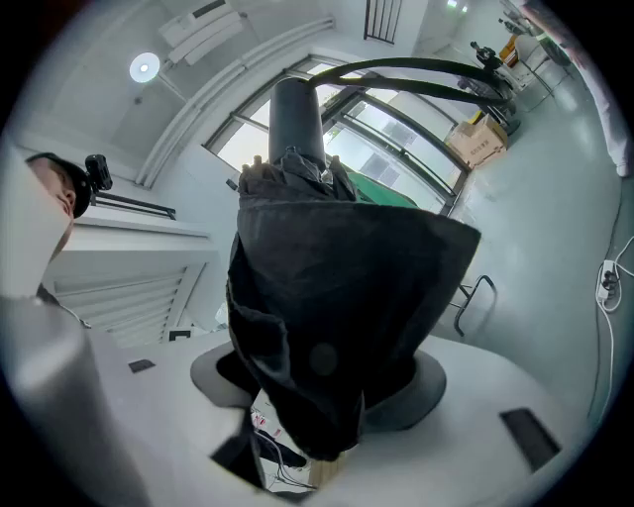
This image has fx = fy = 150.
Input: Tell me the distance from the camera to the surface at (198,185). (in m) Answer in JSON.
Output: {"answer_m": 2.03}
Input: Let me know how far beyond the surface at (184,239) the surface at (262,128) sits along the viewing direction. (in m) Answer in JSON.
Output: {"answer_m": 0.68}
Input: Work out whether the surface at (219,175) or the surface at (212,138) is the more distant one. Answer in JSON.
Output: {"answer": "surface at (212,138)"}
